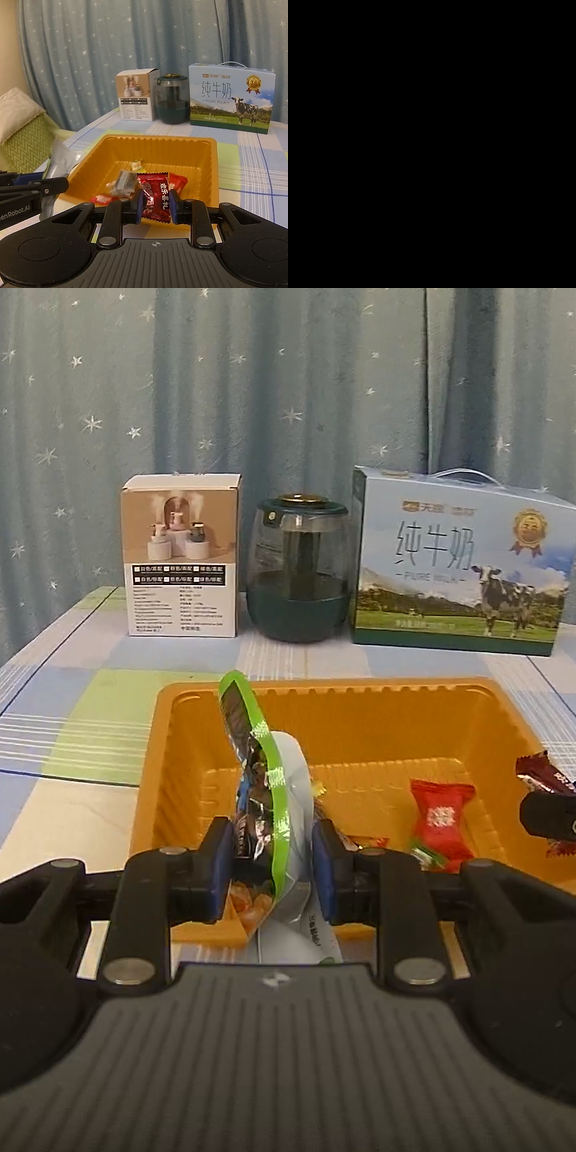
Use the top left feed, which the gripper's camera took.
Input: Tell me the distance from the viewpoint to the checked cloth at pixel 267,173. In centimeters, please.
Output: 30.0
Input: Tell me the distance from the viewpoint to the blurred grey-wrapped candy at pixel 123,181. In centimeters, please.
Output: 31.2
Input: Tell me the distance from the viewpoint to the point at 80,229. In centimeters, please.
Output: 6.3
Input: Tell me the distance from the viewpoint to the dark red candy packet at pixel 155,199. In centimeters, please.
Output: 13.8
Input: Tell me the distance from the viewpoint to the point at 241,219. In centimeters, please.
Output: 6.8
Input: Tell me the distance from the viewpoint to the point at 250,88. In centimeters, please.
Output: 39.5
